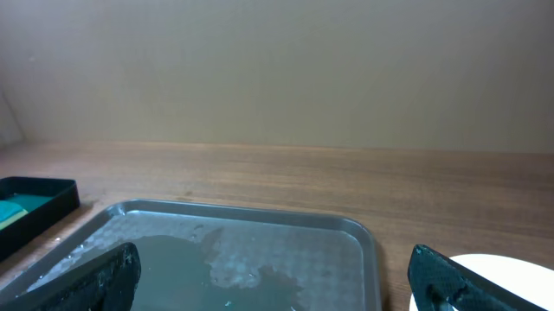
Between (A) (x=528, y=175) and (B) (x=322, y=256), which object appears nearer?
(B) (x=322, y=256)

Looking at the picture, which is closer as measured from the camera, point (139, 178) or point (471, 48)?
point (471, 48)

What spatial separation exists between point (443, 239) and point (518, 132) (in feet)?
1.081

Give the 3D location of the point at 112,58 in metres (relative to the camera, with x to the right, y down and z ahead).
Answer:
(-0.386, -0.229, 0.662)

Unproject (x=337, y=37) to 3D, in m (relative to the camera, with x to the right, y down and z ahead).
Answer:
(0.117, -0.218, 0.522)

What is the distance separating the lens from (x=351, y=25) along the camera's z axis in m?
0.506

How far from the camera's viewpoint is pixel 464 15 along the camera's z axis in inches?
18.05

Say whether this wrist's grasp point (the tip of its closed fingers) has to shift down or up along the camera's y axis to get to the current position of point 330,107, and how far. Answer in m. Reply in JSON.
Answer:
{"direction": "up", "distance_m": 0.132}

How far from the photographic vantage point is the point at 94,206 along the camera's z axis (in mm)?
481

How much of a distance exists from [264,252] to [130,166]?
41.9 cm

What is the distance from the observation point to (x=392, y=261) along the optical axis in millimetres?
321

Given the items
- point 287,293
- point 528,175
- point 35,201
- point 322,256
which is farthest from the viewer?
point 35,201

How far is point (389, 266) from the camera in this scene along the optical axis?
0.315 meters

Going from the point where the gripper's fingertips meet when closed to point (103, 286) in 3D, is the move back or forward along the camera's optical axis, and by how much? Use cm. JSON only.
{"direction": "back", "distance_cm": 1.9}

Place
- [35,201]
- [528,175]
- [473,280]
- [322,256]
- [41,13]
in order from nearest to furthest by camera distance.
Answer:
1. [473,280]
2. [322,256]
3. [528,175]
4. [35,201]
5. [41,13]

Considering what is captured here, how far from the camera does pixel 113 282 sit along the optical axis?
0.080 m

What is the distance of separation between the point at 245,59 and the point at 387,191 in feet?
1.237

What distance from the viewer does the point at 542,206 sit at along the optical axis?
15.23 inches

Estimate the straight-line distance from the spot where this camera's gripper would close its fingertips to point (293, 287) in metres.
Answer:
0.231

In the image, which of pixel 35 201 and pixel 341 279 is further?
pixel 35 201

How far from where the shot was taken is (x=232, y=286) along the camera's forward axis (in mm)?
304

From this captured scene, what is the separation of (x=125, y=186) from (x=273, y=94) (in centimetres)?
34.7

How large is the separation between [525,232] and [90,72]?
90.1cm

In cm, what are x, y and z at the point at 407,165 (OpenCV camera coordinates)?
(24.7, 2.1, 52.1)

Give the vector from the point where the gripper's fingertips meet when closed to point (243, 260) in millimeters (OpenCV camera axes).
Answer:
(-37, 93, 243)

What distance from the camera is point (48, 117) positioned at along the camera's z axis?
803mm

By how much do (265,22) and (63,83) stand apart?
22.63 inches
